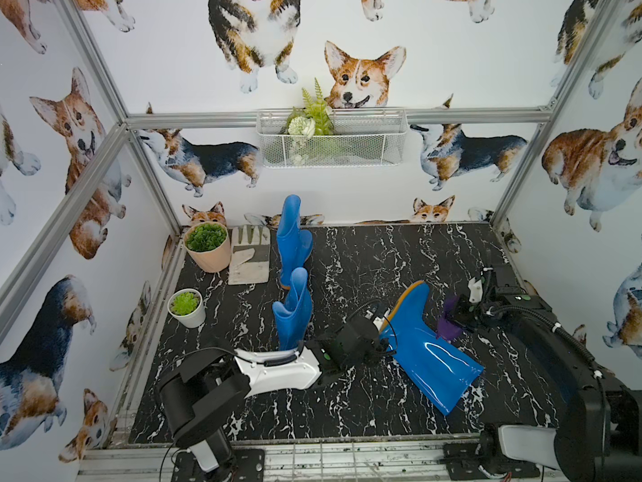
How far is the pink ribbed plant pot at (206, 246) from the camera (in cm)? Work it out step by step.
True span ≈ 16.1 cm
Endpoints: (206, 221), (206, 271)
Apparent span = 271 − 221 = 50 px
Focal length ≈ 340 px
Depth = focal length × true span ÷ apparent span = 340 × 16.1 ÷ 50 = 109.5 cm
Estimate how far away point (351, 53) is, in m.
0.848
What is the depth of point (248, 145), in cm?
102.5
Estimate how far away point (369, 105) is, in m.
0.943
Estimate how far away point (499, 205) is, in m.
1.211
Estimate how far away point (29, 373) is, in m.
0.624
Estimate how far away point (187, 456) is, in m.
0.769
